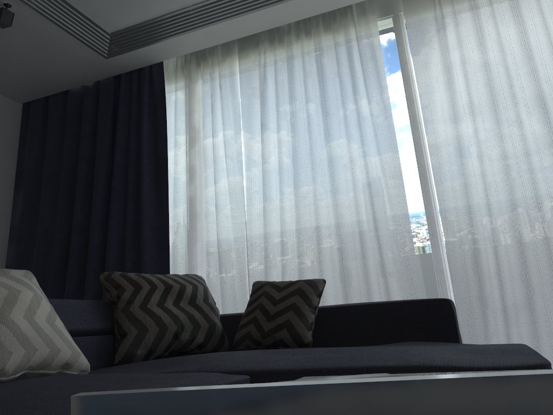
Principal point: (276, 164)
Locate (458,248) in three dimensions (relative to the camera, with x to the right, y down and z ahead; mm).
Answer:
(1052, 484, 2752)

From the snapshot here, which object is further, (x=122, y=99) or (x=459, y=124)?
(x=122, y=99)

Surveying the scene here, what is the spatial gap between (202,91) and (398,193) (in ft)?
5.74

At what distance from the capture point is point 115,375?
4.58 ft

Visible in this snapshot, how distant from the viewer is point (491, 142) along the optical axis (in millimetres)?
2853

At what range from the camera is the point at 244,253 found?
10.8 ft

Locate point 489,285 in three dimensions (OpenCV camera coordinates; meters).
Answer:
(1.18, 0.67, 2.64)

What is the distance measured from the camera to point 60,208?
12.8 feet

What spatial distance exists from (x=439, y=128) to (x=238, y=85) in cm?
156

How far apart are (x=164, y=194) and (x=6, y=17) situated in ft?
5.17

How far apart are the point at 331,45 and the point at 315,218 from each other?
51.0 inches

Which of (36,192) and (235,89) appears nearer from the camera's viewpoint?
(235,89)

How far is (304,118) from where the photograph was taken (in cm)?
343

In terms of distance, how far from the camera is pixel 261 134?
3.43 metres

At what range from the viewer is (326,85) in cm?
338

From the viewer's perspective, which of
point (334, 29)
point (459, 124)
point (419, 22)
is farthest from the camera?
point (334, 29)

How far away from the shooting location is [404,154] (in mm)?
3163

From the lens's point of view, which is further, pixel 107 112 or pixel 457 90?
pixel 107 112

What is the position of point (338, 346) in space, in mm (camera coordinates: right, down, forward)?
(295, 858, 2252)

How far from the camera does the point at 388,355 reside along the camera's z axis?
60.2 inches

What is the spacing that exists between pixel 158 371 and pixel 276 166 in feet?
6.17

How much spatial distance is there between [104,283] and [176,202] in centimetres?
132

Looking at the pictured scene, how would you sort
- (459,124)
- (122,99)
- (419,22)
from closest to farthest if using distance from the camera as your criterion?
1. (459,124)
2. (419,22)
3. (122,99)
